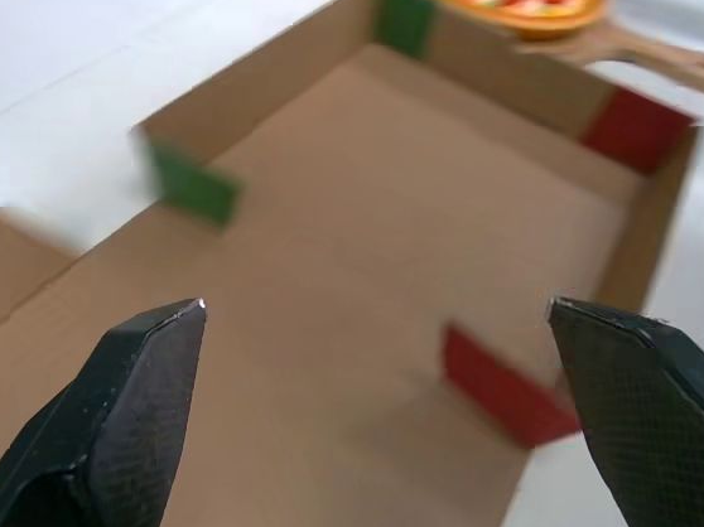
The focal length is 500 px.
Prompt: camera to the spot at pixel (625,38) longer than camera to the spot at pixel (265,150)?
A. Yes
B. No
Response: A. Yes

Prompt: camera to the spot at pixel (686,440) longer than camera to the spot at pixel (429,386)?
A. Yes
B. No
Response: B. No

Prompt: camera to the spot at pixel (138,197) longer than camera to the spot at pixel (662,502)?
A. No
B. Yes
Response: B. Yes

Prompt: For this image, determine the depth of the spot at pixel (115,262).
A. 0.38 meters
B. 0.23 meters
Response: B. 0.23 meters

